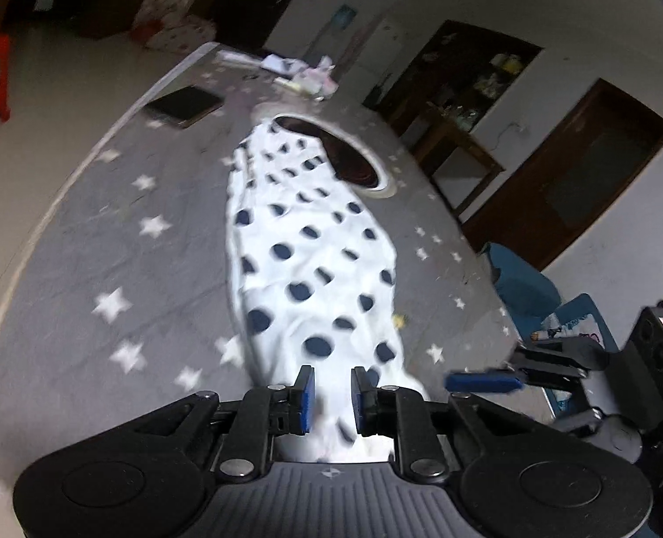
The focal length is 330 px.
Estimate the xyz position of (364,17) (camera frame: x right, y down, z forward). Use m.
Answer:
(0.462, -3.670, 3.693)

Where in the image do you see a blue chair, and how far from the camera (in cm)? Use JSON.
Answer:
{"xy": [528, 285], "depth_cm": 138.9}

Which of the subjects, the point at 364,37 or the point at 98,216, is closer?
the point at 98,216

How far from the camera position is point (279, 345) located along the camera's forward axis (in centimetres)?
23.3

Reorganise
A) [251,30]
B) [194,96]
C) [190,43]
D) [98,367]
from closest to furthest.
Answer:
[98,367] → [194,96] → [190,43] → [251,30]

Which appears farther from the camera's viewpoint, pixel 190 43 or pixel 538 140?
pixel 190 43

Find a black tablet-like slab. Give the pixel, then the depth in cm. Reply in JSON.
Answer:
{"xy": [182, 104], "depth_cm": 41.9}

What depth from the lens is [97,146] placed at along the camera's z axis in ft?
0.92

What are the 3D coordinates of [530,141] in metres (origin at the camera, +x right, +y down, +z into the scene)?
(1.685, -1.123, 2.278)

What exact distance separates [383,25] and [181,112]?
4519 millimetres

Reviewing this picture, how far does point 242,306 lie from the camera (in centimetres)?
25.5

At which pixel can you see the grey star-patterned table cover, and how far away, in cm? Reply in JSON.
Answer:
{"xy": [110, 249], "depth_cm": 21.8}

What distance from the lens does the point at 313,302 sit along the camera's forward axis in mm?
276

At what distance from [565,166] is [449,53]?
8.729ft

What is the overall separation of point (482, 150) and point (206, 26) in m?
2.91

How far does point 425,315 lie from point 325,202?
19.2 cm

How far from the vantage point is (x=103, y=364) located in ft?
0.54

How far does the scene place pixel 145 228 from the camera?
0.25 m

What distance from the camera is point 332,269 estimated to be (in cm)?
32.7

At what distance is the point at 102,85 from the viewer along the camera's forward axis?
1.55 meters
